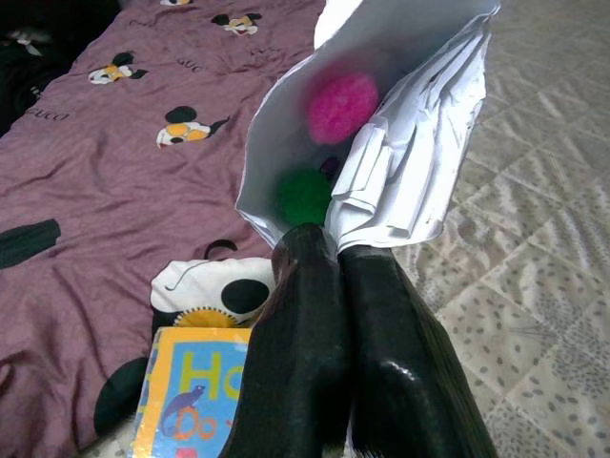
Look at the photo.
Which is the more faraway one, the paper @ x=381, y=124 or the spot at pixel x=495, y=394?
the spot at pixel x=495, y=394
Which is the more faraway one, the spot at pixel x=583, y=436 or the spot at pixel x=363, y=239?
the spot at pixel x=583, y=436
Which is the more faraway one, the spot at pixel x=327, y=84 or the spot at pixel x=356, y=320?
the spot at pixel x=327, y=84
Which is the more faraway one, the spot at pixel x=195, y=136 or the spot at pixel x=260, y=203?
the spot at pixel x=195, y=136
